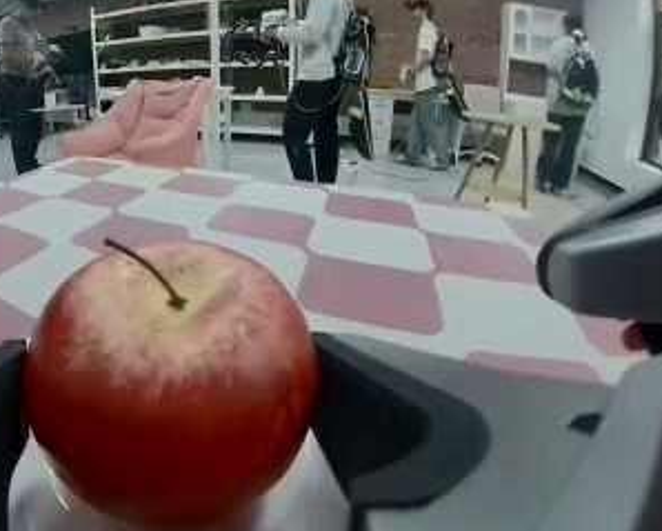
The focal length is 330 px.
(1) how far away is the red apple seen at 169,383 from the camera in this shot
Solution: Approximately 0.06m.
(2) Give me the depth of the spot at 176,63.
Solution: Approximately 3.74m.
(3) Measure how far the red apple seen at 169,383 and the spot at 298,394 are from each other.
Solution: Approximately 0.03m.
(4) Is it the case that the spot at 123,112 lies farther from the camera than the spot at 478,89? Write 1 for yes and 0 for no.
Solution: 0
(5) What's the depth of the spot at 298,394 in this frame?
Solution: Approximately 0.08m.
(6) Please verify whether the lens is less than 2m from the spot at 172,67. Write 1 for yes and 0 for no.
Solution: 0
(7) Are the camera and the spot at 387,101 less than 2m apart? Write 1 for yes and 0 for no.
Solution: 0
(8) Estimate the camera's range to the spot at 147,387.
Solution: Approximately 0.06m.
